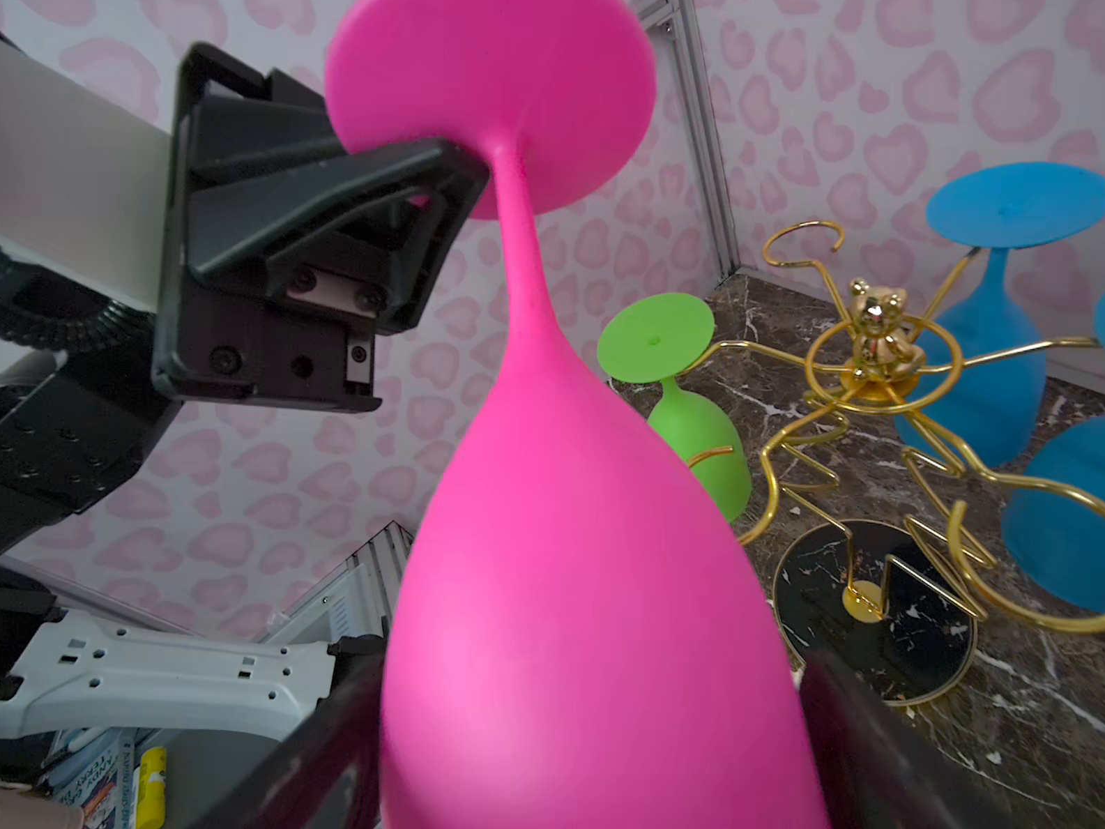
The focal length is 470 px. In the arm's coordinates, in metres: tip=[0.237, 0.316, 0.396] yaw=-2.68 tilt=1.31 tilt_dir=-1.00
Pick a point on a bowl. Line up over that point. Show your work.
Bowl: at (583, 572)
Going straight down, the gripper lands at: (590, 681)
Error right in the image ≈ 0.015 m
Error up in the image ≈ 0.000 m
Image right, in the arm's axes = (cos(yaw), sin(yaw)) = (cos(-2.68), sin(-2.68)) = (-0.895, -0.445)
Image up, in the arm's axes = (-sin(yaw), cos(yaw)) = (0.445, -0.895)
Move = error right * image right + error up * image up = 0.015 * (-0.895, -0.445) + 0.000 * (0.445, -0.895) = (-0.013, -0.007) m
New position = tip + move = (0.237, 0.316) + (-0.013, -0.007) = (0.224, 0.309) m
Distance to move = sqrt((-0.013)^2 + (-0.007)^2) = 0.015 m
Lined up already (within 0.02 m)? 0.015 < 0.02, so yes
